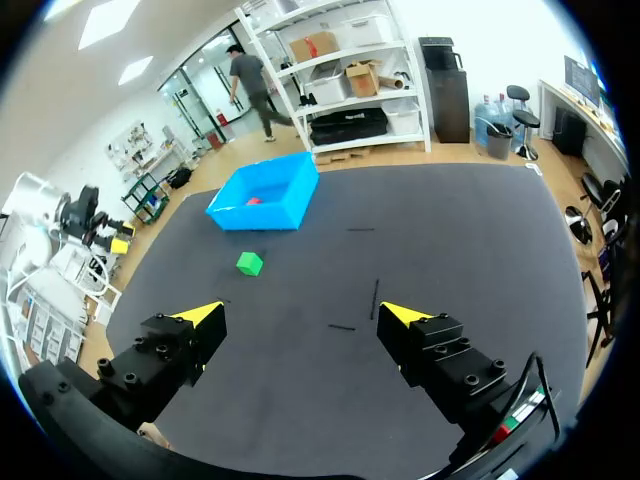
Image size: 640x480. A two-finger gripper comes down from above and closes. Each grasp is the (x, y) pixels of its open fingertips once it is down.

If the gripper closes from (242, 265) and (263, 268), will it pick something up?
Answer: Yes

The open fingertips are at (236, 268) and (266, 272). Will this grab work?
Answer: Yes

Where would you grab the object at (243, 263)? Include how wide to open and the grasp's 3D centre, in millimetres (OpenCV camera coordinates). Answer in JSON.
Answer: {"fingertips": [[238, 279], [261, 251]], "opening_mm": 67, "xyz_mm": [-108, 60, 378]}

